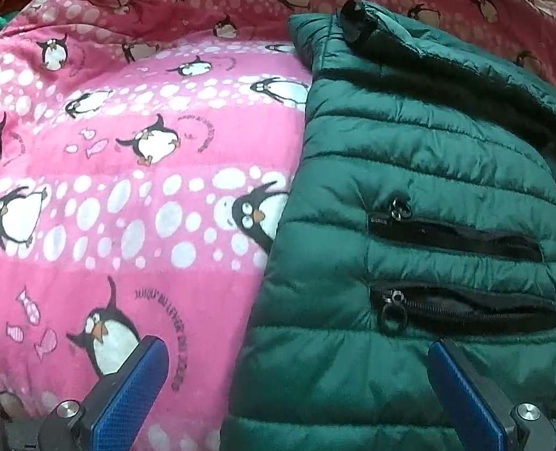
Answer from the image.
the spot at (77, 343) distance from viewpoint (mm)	145
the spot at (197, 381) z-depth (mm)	136
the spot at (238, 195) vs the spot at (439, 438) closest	spot at (439, 438)
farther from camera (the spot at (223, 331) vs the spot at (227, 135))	spot at (227, 135)
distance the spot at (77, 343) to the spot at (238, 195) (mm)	121
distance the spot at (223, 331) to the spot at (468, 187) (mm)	166
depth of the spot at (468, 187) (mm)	182
